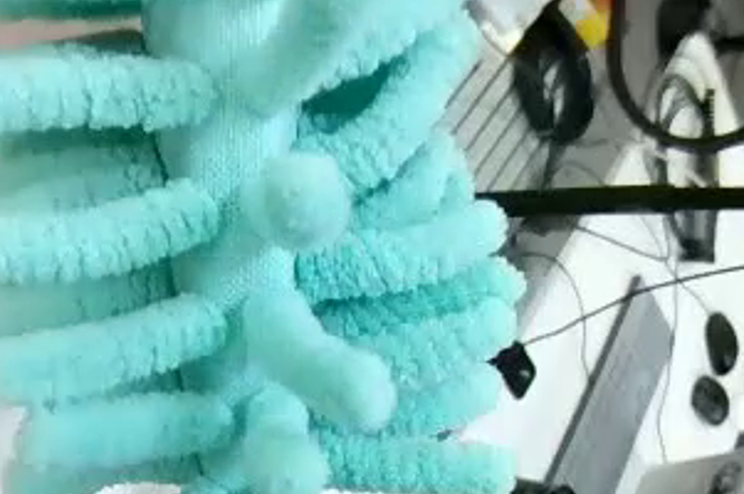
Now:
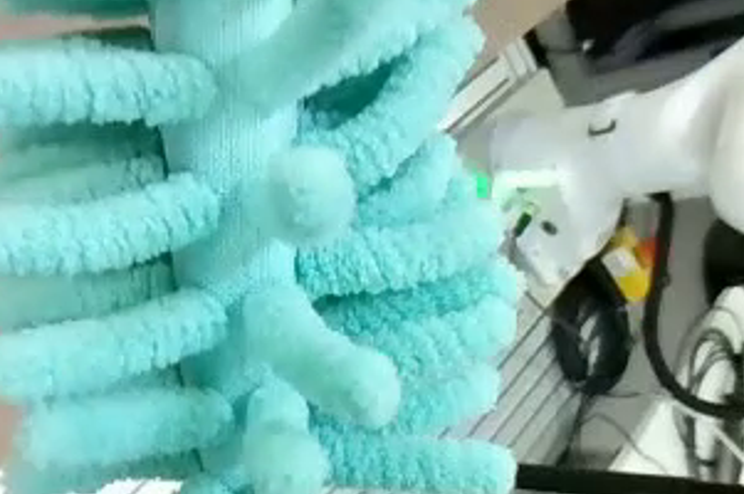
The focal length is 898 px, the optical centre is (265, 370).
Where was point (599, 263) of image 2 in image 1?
[556, 9]
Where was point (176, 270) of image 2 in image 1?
moved
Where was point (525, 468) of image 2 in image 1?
[502, 194]
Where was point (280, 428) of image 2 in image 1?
moved
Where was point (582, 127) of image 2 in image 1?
out of view
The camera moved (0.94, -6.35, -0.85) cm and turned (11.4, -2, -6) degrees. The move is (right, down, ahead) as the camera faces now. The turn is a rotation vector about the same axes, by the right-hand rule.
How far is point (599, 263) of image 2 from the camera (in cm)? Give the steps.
Same point in image 1: (556, 9)
Lens distortion: too large to triangulate
Depth by eye ≈ 109.7 cm
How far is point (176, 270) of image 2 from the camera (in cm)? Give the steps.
Same point in image 1: it moved, so can't triangulate
Depth by eye ≈ 11.2 cm
